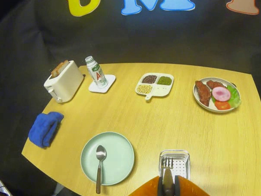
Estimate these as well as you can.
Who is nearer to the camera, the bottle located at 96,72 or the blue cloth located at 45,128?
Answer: blue cloth
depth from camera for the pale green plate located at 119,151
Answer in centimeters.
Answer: 43.9
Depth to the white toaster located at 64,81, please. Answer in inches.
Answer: 27.1
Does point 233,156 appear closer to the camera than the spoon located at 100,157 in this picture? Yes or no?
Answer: yes
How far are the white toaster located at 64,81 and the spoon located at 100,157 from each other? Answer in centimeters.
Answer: 48.1
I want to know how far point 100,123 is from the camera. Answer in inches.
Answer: 22.2
